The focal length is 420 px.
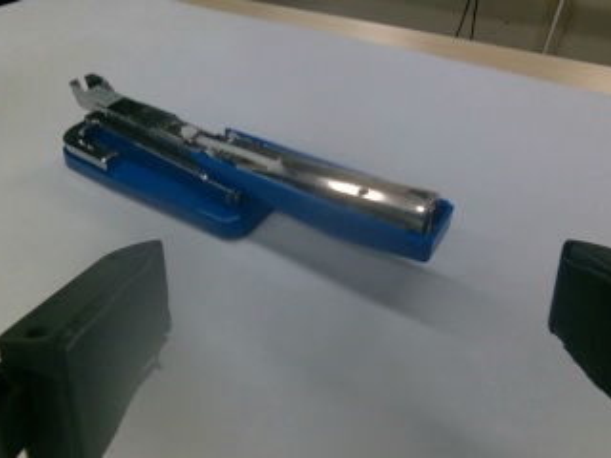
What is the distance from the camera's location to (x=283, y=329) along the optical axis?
15.7cm

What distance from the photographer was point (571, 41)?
3.890ft

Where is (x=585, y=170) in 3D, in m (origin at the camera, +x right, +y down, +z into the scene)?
(0.148, -0.031, 0.213)

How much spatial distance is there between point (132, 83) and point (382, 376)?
282mm

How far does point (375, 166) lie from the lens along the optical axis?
225 mm

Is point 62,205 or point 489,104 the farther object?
point 489,104

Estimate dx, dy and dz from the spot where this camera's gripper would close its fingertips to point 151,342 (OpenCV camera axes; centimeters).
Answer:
(-4.3, 1.6, -3.1)

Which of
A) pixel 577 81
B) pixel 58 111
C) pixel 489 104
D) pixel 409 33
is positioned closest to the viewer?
pixel 489 104

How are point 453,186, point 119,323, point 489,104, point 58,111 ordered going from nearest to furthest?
point 119,323 < point 453,186 < point 489,104 < point 58,111

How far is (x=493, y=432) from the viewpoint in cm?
12.6

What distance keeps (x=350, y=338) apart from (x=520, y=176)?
0.132 m

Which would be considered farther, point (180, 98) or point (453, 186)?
point (180, 98)

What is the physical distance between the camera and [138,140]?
0.697ft

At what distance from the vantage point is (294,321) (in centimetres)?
15.9

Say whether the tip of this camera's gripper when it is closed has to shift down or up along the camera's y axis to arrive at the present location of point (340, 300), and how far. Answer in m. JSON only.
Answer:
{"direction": "down", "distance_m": 0.022}

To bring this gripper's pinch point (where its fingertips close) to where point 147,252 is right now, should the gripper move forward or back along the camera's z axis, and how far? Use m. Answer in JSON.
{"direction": "back", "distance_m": 0.029}

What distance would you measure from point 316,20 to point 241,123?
0.851 ft

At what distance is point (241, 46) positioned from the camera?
1.159ft

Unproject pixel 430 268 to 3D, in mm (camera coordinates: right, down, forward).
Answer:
(53, 16, 173)

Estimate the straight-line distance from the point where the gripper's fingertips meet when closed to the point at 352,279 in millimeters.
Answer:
61

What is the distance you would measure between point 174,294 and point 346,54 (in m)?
0.248

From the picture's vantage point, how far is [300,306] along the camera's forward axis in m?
0.164

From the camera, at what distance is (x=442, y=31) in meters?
1.314

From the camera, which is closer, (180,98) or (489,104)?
(489,104)

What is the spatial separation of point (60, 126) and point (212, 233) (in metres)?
0.156

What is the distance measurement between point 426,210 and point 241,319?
0.081m

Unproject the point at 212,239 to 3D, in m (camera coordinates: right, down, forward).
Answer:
(-0.042, 0.005, 0.192)
